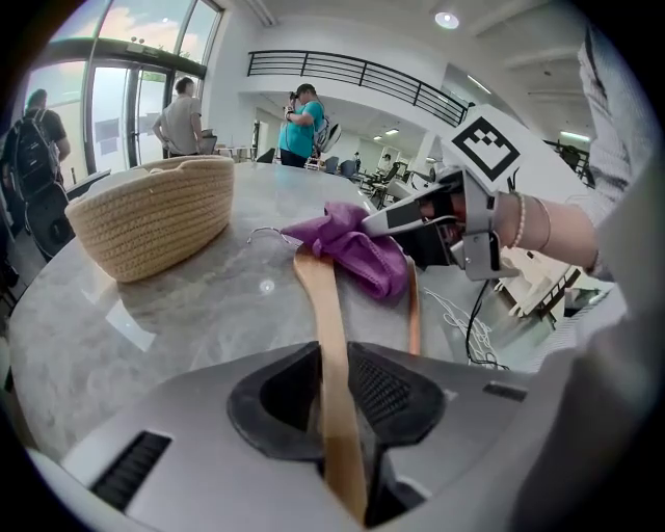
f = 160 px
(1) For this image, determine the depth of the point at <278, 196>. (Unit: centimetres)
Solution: 35.3 cm
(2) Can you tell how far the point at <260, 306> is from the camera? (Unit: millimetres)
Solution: 127 mm
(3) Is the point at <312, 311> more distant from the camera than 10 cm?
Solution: yes
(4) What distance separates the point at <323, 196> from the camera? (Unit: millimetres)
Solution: 435 mm
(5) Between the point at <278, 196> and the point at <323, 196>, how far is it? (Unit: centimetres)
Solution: 13.7 cm
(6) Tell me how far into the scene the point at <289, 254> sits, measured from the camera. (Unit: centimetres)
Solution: 19.0 cm
